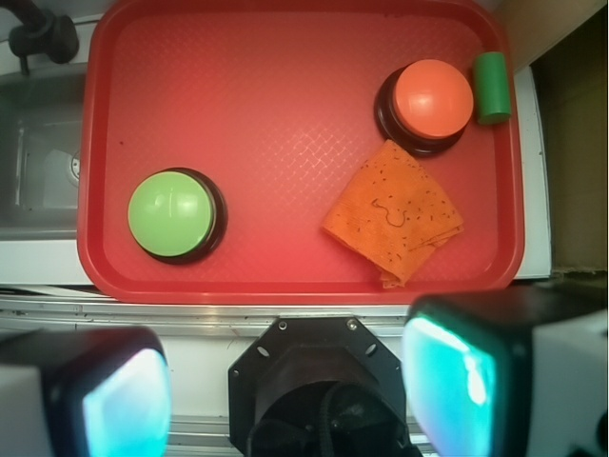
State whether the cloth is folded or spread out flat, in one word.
Folded
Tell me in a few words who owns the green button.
Can't tell from the photo.
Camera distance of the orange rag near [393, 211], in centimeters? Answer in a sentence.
It's 25.4 cm away.
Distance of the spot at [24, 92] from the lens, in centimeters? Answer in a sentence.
It's about 29.5 cm away.
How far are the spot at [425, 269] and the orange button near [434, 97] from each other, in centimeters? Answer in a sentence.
I'd say 15.3 cm.
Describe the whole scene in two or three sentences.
A red tray holds a green button, an orange button, a folded orange cloth with dark specks and a small green cylinder. A grey sink with a dark faucet is partly visible on the left. Dark gripper parts with bright bluish-green areas show along the bottom edge.
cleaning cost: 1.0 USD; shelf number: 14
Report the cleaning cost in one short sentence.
The cleaning cost is 1.0 USD.
